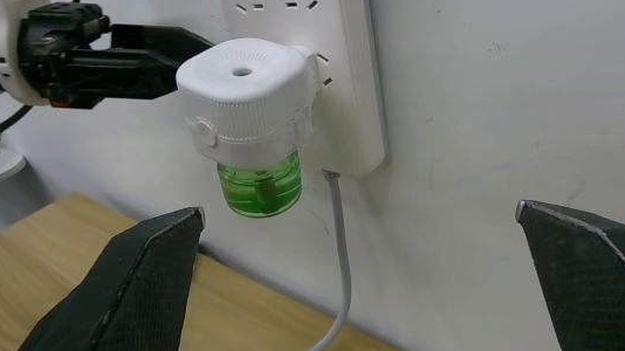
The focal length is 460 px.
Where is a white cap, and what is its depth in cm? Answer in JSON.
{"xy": [248, 90], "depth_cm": 19.3}
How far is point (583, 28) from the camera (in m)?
0.193
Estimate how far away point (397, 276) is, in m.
0.348
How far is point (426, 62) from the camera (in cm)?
24.4
